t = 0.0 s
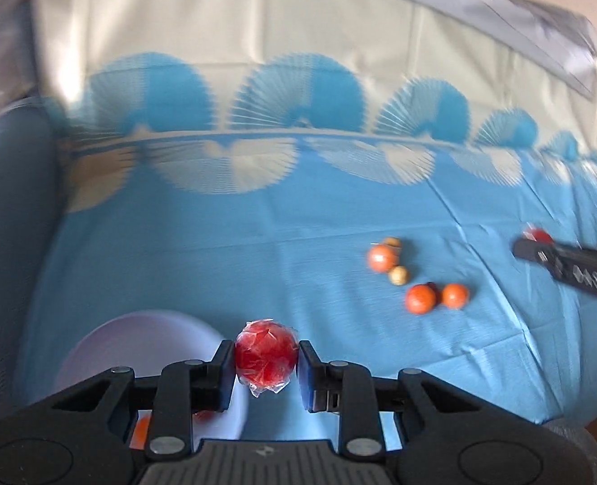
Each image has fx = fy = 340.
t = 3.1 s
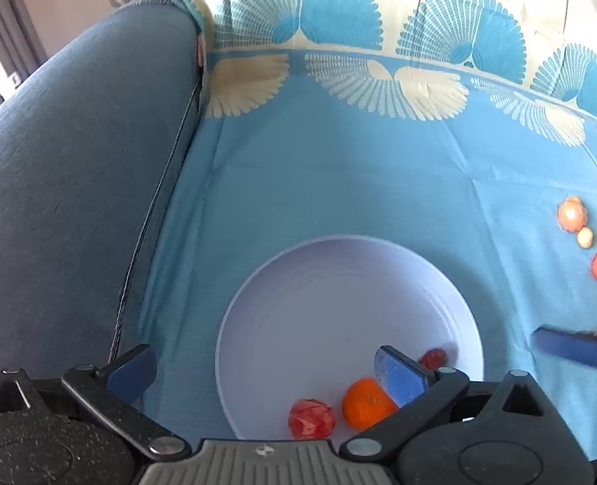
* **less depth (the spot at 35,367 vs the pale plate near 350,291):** The spot at 35,367.
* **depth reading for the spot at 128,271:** 23.6 centimeters.
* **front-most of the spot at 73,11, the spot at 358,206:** The spot at 358,206.
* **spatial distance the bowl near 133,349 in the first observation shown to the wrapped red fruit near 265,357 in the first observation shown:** 25.2 centimeters.
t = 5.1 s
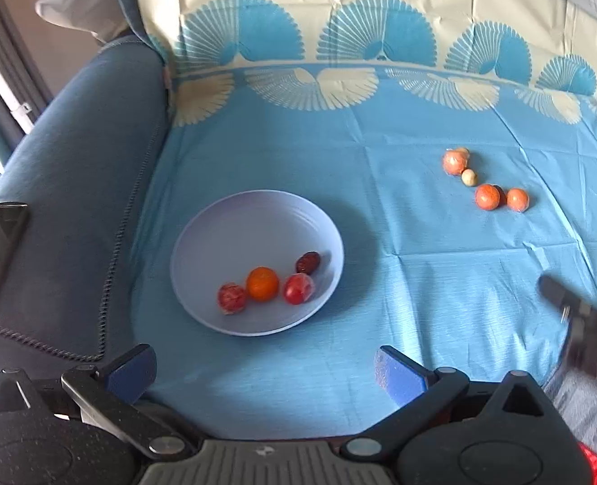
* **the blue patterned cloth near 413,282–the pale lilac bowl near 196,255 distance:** 25.5 centimeters.
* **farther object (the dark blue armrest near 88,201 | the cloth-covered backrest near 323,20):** The cloth-covered backrest.
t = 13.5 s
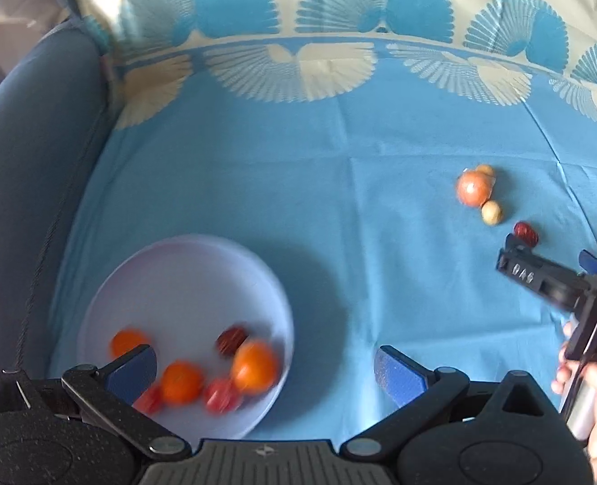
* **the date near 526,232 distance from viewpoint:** 29.9 centimeters.
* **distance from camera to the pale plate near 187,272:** 30.2 centimeters.
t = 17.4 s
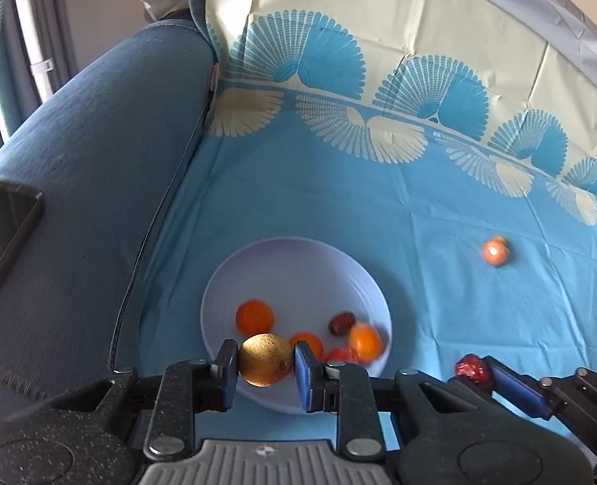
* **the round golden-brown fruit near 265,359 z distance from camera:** 13.0 centimeters.
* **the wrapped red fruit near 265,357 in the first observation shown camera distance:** 13.1 centimeters.
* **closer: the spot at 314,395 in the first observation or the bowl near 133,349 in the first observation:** The spot at 314,395 in the first observation.
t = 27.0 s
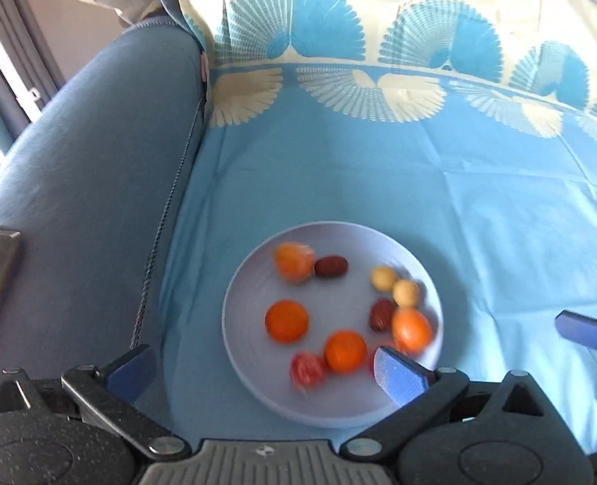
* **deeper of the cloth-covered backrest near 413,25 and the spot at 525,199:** The cloth-covered backrest near 413,25.
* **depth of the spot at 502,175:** 42.0 centimeters.
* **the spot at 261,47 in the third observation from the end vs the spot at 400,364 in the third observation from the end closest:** The spot at 400,364 in the third observation from the end.
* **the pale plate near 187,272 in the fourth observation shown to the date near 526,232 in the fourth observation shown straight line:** 35.1 centimeters.
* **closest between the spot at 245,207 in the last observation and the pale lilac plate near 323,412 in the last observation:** The pale lilac plate near 323,412 in the last observation.
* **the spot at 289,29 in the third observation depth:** 57.9 centimeters.
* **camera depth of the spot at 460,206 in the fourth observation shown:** 33.6 centimeters.
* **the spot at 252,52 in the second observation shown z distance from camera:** 45.6 centimeters.
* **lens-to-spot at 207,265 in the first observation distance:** 42.1 centimeters.
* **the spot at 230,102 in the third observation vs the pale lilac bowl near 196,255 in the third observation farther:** The spot at 230,102 in the third observation.
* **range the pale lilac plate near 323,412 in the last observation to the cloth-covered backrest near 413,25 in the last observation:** 61.3 centimeters.
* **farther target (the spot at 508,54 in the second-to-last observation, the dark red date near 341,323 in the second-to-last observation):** The spot at 508,54 in the second-to-last observation.
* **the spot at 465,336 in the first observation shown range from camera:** 38.2 centimeters.
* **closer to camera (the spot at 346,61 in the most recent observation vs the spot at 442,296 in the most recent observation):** The spot at 442,296 in the most recent observation.
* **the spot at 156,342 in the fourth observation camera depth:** 27.4 centimeters.
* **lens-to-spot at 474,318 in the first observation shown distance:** 40.3 centimeters.
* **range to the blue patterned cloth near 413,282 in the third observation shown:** 37.0 centimeters.
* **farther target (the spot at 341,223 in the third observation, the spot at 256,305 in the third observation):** The spot at 341,223 in the third observation.
